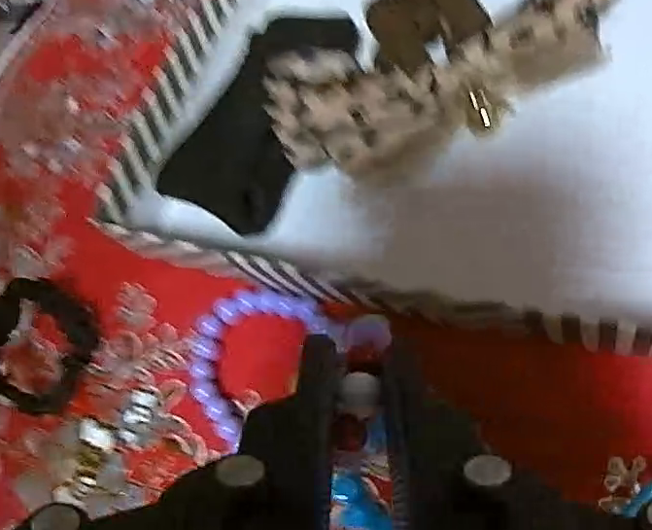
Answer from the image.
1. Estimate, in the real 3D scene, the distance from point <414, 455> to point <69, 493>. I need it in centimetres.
21.5 cm
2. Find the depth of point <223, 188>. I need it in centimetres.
22.7 cm
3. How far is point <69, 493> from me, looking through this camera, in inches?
9.3 in
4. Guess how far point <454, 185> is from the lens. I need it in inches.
8.4 in
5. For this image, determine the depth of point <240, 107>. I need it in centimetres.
23.0 cm
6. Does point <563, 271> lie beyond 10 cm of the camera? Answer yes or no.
yes
